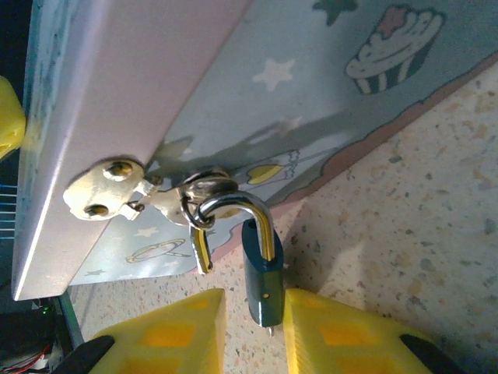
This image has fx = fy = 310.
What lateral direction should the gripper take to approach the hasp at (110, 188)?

left

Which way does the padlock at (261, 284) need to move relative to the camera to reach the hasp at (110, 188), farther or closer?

closer

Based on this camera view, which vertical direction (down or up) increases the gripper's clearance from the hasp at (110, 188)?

down

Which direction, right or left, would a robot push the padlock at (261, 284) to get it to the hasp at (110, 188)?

left

